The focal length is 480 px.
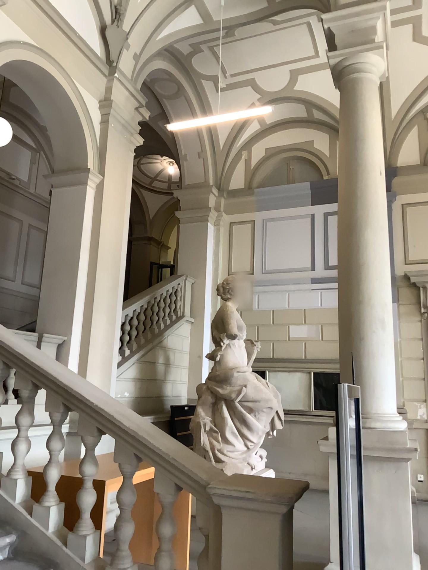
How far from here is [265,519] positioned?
7.60 feet

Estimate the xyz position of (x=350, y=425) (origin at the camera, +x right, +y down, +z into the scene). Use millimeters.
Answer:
(802, 858, 2789)

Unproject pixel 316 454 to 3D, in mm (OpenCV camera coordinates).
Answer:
(1011, 1716, 4656)

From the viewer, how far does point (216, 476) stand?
2410mm

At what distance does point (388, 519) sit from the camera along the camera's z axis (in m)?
4.22

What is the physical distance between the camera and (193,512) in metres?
2.56

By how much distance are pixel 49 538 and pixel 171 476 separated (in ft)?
3.25

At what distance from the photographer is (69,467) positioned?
3711 millimetres

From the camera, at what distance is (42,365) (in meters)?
3.08

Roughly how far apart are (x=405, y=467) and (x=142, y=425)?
2.83 meters

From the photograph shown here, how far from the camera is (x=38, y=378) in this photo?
306cm

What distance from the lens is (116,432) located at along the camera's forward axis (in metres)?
2.78

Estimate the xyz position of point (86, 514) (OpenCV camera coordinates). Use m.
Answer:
(-0.79, 1.47, 2.98)

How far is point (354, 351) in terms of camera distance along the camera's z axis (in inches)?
191
